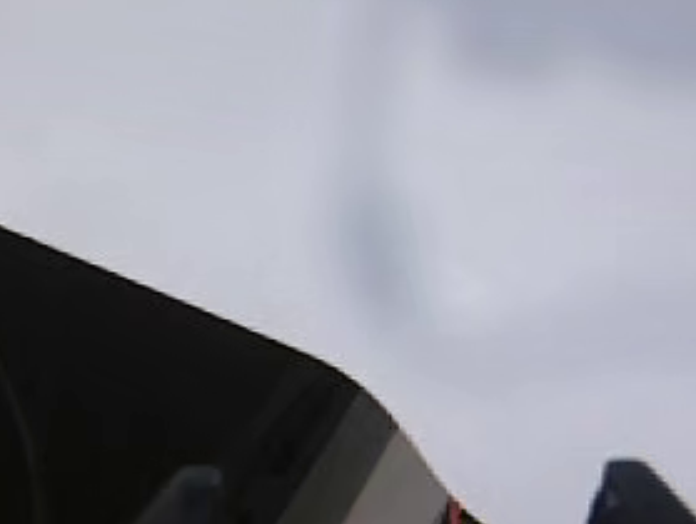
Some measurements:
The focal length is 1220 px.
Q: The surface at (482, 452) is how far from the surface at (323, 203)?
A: Around 7.4 centimeters.
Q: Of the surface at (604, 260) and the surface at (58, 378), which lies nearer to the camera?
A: The surface at (604, 260).
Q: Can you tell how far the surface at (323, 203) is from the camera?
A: Around 29.7 centimeters.
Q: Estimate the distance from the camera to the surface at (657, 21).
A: Around 27.3 centimeters.
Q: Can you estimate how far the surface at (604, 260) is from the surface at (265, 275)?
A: Around 8.3 centimeters.
